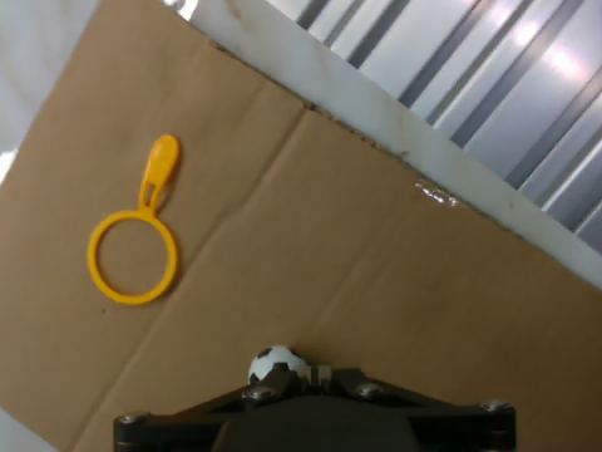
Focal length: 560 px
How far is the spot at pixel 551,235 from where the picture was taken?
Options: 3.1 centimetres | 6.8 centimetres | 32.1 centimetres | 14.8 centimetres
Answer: 32.1 centimetres
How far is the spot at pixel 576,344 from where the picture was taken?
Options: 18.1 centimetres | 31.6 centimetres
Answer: 31.6 centimetres
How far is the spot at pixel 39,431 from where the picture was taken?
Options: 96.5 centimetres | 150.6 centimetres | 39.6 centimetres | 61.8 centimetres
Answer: 39.6 centimetres
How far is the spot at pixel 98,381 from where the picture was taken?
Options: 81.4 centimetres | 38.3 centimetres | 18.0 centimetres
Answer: 38.3 centimetres
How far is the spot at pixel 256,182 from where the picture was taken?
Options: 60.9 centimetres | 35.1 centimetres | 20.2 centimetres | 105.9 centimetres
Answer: 35.1 centimetres
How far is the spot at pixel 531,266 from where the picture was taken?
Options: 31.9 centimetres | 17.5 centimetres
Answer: 31.9 centimetres
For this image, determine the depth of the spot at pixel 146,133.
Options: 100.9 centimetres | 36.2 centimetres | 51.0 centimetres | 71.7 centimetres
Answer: 36.2 centimetres
